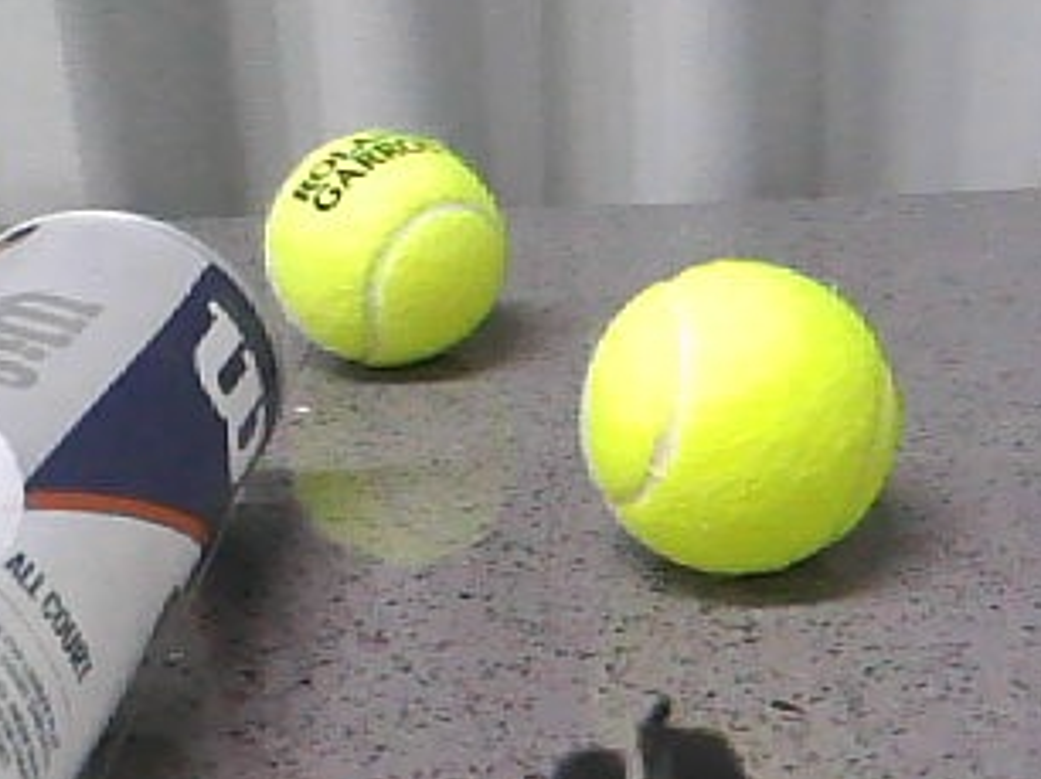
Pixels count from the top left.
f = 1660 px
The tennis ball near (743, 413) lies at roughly 32 centimetres from the camera.
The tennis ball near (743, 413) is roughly 6 centimetres across.
